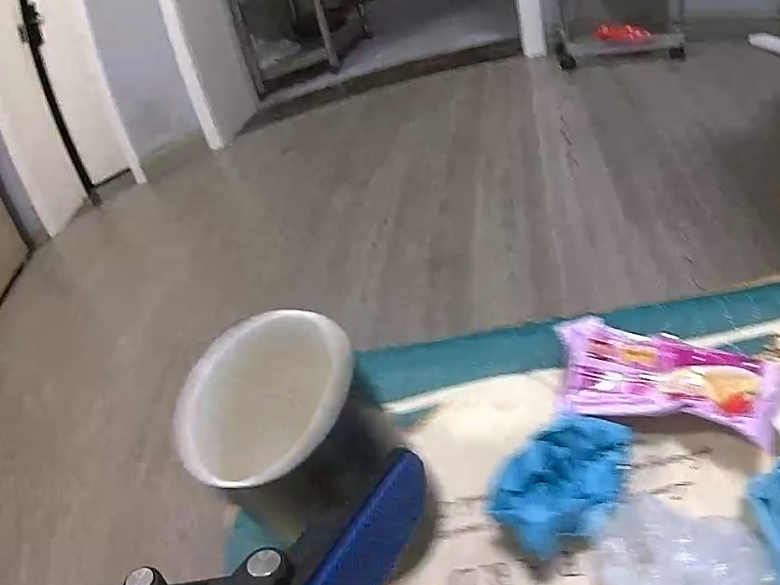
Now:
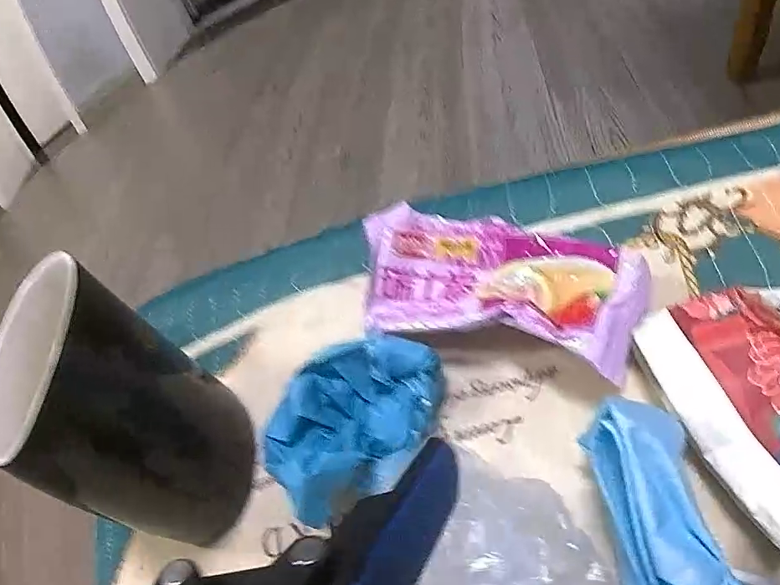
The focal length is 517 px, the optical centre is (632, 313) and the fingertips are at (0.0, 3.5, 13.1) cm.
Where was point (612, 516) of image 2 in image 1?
[777, 539]
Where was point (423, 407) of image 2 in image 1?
[618, 471]
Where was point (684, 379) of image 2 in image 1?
out of view
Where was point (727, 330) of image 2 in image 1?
out of view
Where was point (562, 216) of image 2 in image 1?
[708, 334]
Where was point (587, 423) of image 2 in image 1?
[743, 484]
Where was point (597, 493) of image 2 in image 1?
[759, 533]
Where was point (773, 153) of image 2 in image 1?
out of view
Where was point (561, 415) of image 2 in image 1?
[720, 480]
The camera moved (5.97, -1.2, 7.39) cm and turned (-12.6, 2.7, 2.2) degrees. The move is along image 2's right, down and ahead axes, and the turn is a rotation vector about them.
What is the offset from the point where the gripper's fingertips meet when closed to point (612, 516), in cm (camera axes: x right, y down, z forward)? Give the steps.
Match in image 1: (777, 539)
Lens distortion: too large to triangulate
Depth by eye ≈ 14.5 cm
Right of the camera ≈ -0.6 cm
Down from the camera ≈ 6.0 cm
From the fingertips = (right, down, depth) - fingertips = (-0.6, 6.0, 14.5) - (0.0, 3.5, 13.1) = (-0.6, 2.5, 1.4) cm
If I closed now, would that point be between the fingertips? no
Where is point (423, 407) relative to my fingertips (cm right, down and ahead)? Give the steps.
Match in image 1: (618, 471)
Lens distortion: too large to triangulate
Depth by eye ≈ 17.2 cm
Right of the camera ≈ -7.5 cm
Down from the camera ≈ 3.3 cm
From the fingertips = (right, down, depth) - fingertips = (-7.5, 3.3, 17.2) - (0.0, 3.5, 13.1) = (-7.5, -0.2, 4.1) cm
If I closed now, would that point be between the fingertips? no
